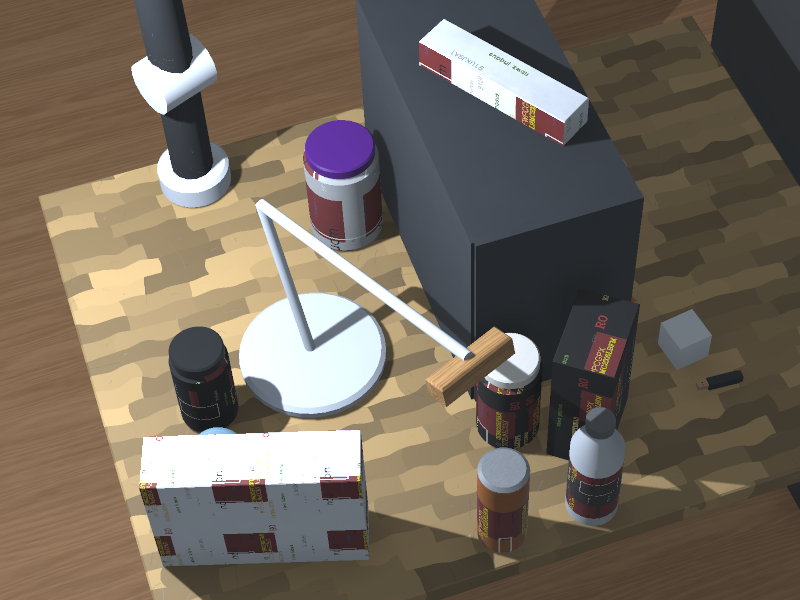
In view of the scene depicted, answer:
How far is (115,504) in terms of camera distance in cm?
258.5

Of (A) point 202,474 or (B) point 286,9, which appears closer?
(A) point 202,474

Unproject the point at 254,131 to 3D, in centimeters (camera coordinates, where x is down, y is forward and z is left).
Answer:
(-29.4, 301.6, 25.4)

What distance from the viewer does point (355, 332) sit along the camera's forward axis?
1975 millimetres

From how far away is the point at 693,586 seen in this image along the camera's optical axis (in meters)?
2.473

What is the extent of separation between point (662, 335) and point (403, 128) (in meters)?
0.378

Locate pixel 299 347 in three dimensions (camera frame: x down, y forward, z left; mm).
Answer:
(54, 1966, 114)

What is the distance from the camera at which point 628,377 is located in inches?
73.76

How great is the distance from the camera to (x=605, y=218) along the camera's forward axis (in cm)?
174.3

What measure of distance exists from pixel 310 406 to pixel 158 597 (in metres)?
0.270

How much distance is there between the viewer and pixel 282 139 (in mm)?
2177

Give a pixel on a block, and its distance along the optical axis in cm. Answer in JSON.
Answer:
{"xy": [684, 339], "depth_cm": 192.6}

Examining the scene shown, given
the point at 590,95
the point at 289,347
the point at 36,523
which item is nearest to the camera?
the point at 289,347

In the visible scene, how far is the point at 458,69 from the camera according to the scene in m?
1.812

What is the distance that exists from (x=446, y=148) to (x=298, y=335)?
320mm

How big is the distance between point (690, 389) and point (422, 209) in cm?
36.3

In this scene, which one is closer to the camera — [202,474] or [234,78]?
[202,474]

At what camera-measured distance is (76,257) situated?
2076 mm
